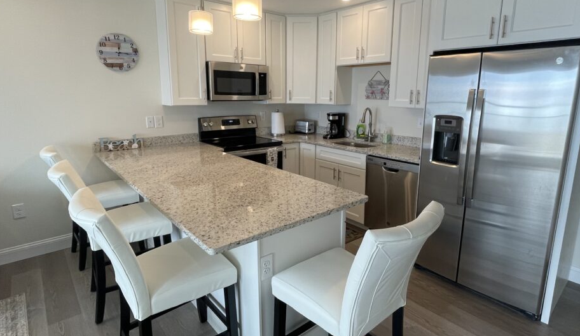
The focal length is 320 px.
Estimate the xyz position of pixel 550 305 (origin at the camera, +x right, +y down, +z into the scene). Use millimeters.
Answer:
(1704, 897, 2021)

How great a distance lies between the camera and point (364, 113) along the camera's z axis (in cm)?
381

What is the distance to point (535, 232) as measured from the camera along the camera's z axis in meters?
1.96

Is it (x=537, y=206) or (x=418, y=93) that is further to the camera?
(x=418, y=93)

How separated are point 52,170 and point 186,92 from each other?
166 cm

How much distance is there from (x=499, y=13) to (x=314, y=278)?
206 centimetres

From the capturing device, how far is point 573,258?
8.17ft

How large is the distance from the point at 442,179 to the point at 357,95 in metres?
1.91

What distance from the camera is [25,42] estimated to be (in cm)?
267

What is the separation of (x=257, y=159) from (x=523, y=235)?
250 centimetres

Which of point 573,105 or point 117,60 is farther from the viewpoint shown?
point 117,60

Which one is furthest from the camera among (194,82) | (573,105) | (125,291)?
(194,82)

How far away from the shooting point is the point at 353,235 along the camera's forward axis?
334 centimetres

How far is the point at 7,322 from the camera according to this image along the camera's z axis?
7.20 ft

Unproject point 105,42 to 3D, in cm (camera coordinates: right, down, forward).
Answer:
(-171, -118, 298)

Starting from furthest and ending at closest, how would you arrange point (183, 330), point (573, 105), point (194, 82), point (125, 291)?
1. point (194, 82)
2. point (183, 330)
3. point (573, 105)
4. point (125, 291)

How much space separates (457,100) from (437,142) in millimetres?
351

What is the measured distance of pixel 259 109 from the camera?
4.21 m

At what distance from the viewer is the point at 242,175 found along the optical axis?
7.21 ft

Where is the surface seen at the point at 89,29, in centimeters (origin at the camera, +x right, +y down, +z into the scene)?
(-181, -126, 290)

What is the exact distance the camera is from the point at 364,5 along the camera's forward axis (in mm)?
3244

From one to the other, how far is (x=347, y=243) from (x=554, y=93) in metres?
2.08

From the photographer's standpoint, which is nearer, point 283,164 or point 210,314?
point 210,314
